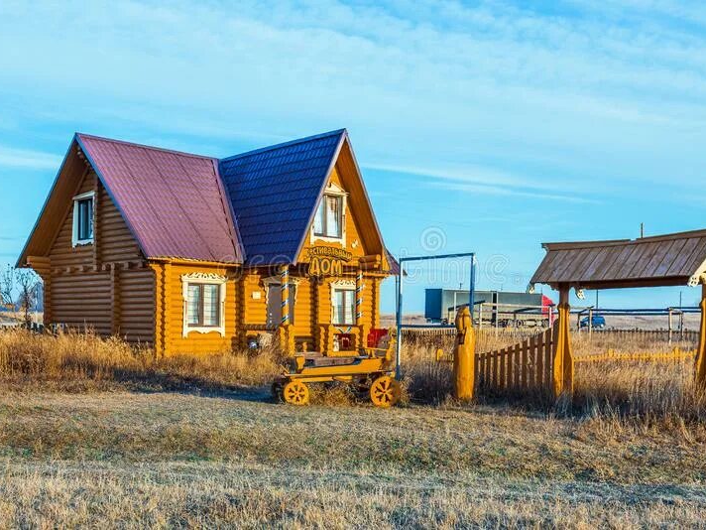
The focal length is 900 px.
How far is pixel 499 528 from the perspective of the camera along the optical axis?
692cm

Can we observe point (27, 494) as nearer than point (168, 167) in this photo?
Yes

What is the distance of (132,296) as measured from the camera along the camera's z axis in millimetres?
24696

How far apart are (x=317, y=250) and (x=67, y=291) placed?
27.3ft

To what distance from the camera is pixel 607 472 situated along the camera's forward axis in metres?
9.51

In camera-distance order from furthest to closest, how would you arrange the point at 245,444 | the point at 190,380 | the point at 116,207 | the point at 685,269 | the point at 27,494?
the point at 116,207, the point at 190,380, the point at 685,269, the point at 245,444, the point at 27,494

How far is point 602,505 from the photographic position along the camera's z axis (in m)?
7.71

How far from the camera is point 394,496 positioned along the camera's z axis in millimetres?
7874

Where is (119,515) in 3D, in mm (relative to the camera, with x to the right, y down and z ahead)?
(-1872, 2007, 7282)

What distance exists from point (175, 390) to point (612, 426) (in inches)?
350

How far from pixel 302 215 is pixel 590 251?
10.5 meters

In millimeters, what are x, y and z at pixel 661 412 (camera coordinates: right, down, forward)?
(4387, 2091, 12773)

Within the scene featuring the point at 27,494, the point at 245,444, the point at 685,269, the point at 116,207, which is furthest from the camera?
the point at 116,207

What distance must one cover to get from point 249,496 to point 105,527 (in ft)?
4.16

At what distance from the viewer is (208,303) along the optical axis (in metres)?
24.9

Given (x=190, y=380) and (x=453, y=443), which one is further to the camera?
(x=190, y=380)

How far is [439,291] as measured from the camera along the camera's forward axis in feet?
187

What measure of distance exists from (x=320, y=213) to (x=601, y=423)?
1526 cm

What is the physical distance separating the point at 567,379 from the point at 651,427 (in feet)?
8.99

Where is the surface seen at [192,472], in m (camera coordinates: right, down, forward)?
(-1.62, 2.11, 9.20)

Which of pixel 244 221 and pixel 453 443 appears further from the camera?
pixel 244 221

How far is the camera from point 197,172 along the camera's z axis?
90.4ft

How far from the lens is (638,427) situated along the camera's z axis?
12149mm
